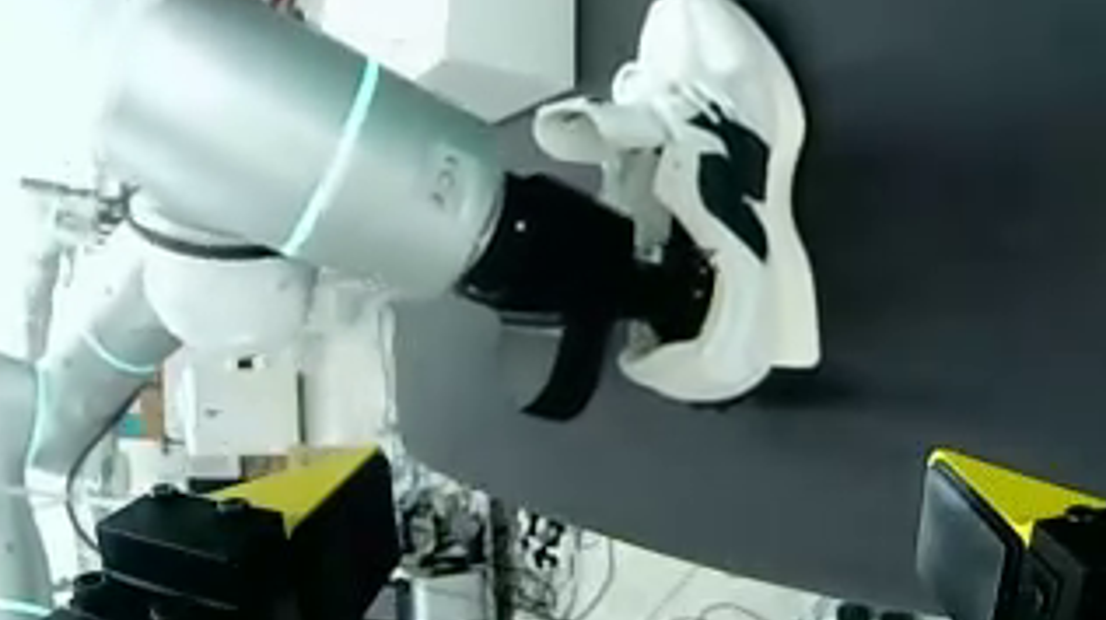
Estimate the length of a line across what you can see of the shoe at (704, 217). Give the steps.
Actual size: about 24.3 cm
Opposite edges: (641, 45), (764, 377)
Size in pixels = sqrt((764 - 641)^2 + (377 - 45)^2) = 354 px
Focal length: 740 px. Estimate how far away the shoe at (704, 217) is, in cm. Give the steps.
Depth = focal length * actual size / size in pixels = 740 * 24.3 / 354 = 50.8 cm
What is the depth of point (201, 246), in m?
0.306
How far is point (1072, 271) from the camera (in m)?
0.351
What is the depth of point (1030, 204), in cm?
37.2
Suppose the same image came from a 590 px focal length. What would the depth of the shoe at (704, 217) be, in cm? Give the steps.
Depth = focal length * actual size / size in pixels = 590 * 24.3 / 354 = 40.5 cm
